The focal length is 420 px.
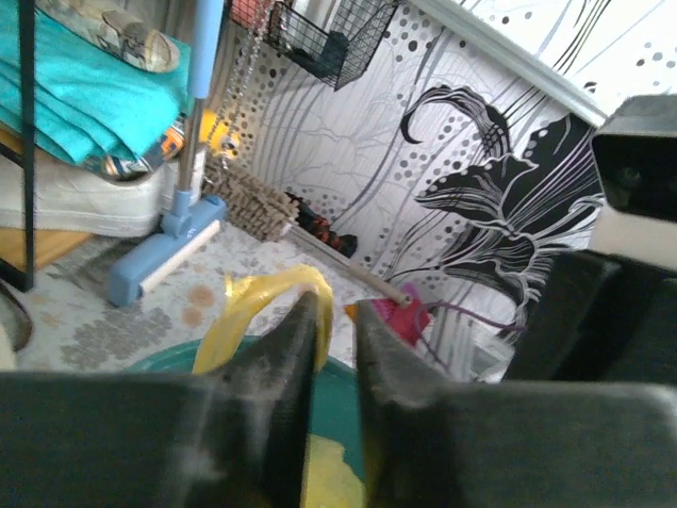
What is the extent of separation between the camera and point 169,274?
0.620 metres

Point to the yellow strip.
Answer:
(254, 297)

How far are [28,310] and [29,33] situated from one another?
0.326 metres

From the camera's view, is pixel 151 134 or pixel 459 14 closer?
pixel 151 134

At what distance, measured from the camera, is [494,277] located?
82.2 cm

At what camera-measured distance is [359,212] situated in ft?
2.830

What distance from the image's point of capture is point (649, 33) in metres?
0.549

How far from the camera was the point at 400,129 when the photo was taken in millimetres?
743

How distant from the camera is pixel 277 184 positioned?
90.4cm

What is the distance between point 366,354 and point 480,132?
0.684 m

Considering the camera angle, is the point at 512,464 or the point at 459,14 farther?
the point at 459,14

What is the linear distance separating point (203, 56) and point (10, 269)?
1.114 ft

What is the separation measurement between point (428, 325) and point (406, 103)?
414mm

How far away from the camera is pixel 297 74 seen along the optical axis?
0.763 m

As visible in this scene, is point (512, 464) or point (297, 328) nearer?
point (512, 464)

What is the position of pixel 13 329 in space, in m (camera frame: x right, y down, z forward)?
(-0.373, 0.086, 0.467)

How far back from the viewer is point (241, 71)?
79.9 centimetres

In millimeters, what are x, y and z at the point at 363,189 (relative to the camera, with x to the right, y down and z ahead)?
(50, -130, 832)
